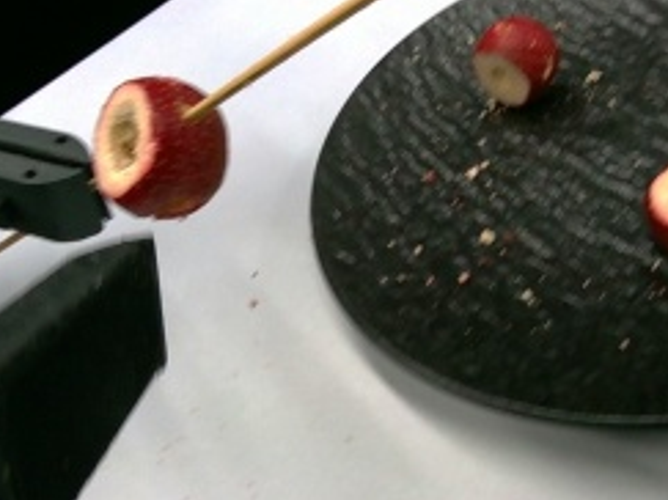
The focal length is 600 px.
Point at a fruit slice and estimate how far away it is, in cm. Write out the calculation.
Position in the image: (515, 50)
Edge pixels: (485, 89), (548, 27)
Span in the image = √((548 − 485)² + (89 − 27)²) = 88 px
True span ≈ 3.1 cm
Depth = focal length × true span / span in the image = 600 × 3.1 / 88 = 21.1 cm
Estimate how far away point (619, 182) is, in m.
0.189
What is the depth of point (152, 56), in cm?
44.2
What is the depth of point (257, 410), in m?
0.199
